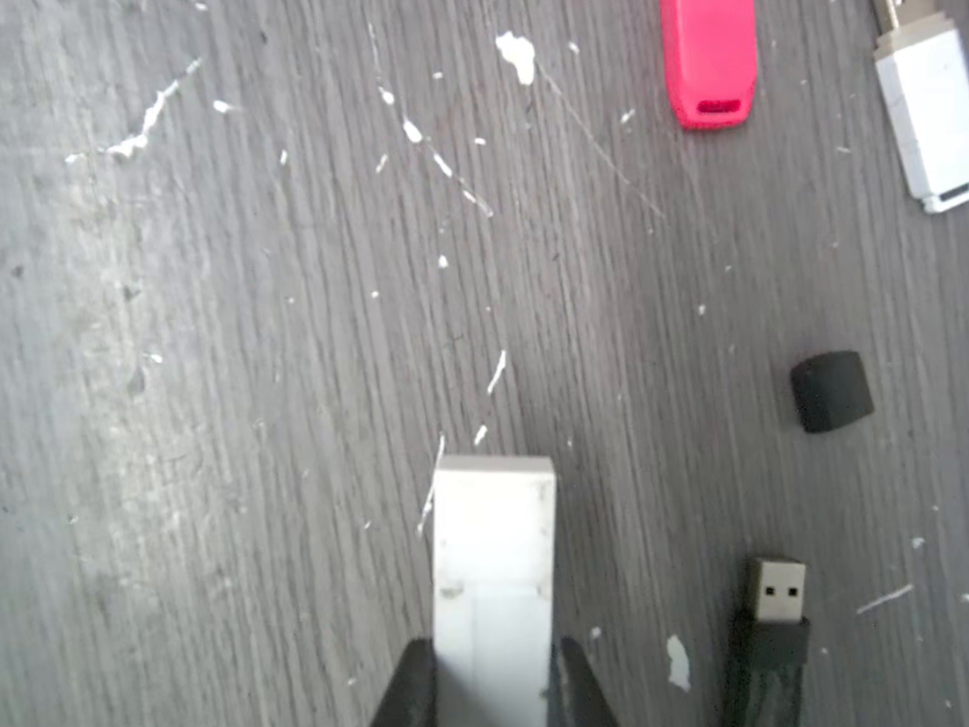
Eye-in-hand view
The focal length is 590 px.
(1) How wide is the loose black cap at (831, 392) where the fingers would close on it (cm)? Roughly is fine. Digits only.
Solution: 2
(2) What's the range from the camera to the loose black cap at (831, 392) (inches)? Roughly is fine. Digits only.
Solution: 5
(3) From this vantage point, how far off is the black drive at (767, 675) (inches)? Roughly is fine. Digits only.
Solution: 5
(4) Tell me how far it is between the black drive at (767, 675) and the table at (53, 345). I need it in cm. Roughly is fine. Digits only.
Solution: 17
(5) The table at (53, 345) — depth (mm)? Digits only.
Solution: 117
